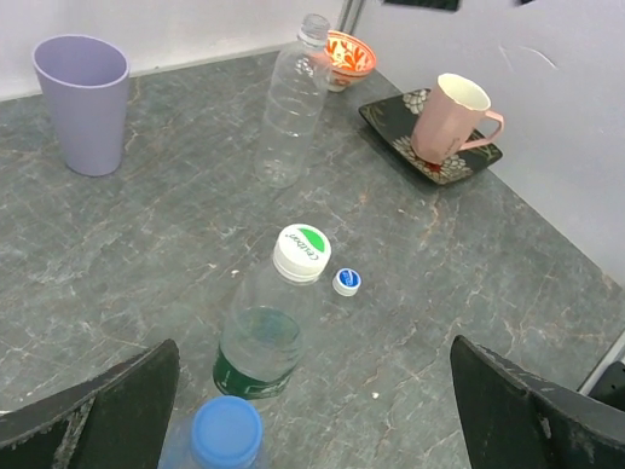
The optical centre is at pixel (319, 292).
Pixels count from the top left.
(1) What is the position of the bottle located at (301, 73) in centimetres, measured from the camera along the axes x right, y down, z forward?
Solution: (-2.0, -23.1, 49.7)
